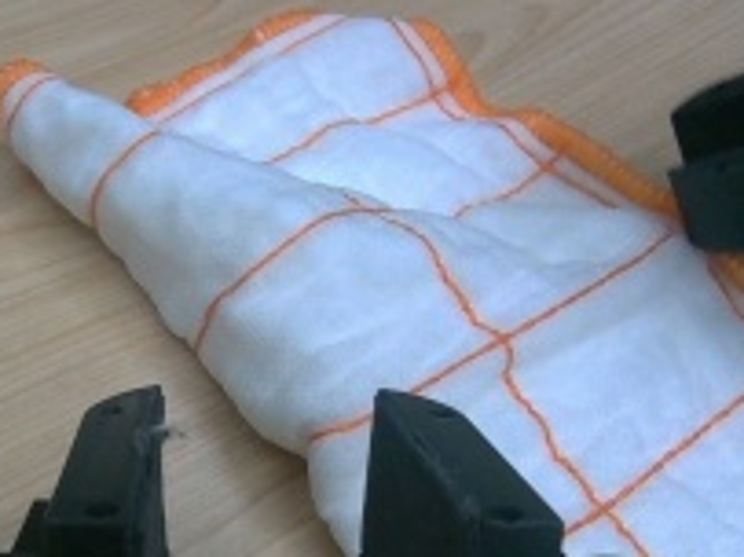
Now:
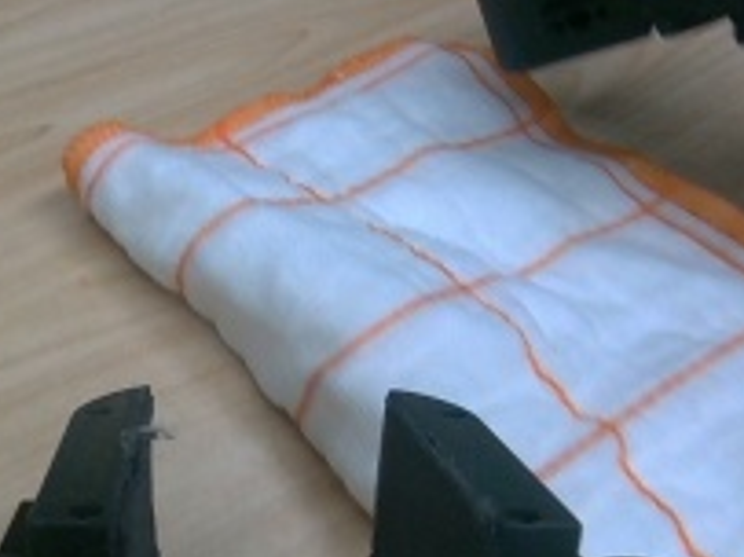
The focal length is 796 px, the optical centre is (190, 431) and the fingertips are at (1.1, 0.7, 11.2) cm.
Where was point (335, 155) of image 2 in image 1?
[244, 136]
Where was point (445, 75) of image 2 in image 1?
[363, 39]
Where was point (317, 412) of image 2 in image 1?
[211, 338]
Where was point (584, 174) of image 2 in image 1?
[488, 137]
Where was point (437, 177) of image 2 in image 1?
[342, 151]
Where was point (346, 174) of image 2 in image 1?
[255, 152]
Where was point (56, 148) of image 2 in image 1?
out of view
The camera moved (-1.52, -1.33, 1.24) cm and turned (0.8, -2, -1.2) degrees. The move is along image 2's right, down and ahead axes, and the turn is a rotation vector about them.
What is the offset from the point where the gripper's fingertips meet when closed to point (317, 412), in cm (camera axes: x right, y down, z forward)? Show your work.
Same point in image 1: (211, 338)
Lens distortion: small
Without the rotation = (211, 338) rotated by (-0.8, 2, 1.2) degrees = (241, 350)
Parallax in x = 241 - 317 = -76 px
Pixels from centre = 241 - 190 = 51 px
Depth = (focal length * move right - pixels from centre * move ahead) / parallax = (796 * (-1.52) - 51 * 1.24) / (-76) = (-1209.92 - 63.24) / (-76) = -1273.16 / (-76) = 16.8 cm
Right of the camera = (x - centre x) * depth / focal length = (317 - 190) * 16.8 / 796 = 2.7 cm
Down from the camera = (y - centre y) * depth / focal length = (412 - 431) * 16.8 / 796 = -0.4 cm
Offset = (right, down, depth) - fingertips = (2.7, -0.4, 16.8) - (1.1, 0.7, 11.2) = (1.6, -1.1, 5.6) cm
Would closing now pinch that exact spot? no
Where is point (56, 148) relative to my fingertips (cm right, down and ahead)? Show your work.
Same point in image 1: out of view, so can't triangulate
Estimated depth ~ 22.0 cm
Right of the camera = (x - centre x) * depth / focal length = (56 - 190) * 22.0 / 796 = -3.7 cm
Down from the camera = (y - centre y) * depth / focal length = (148 - 431) * 22.0 / 796 = -7.8 cm
Offset = (right, down, depth) - fingertips = (-3.7, -7.8, 22.0) - (1.1, 0.7, 11.2) = (-4.8, -8.5, 10.8) cm
Would closing now pinch that exact spot? no
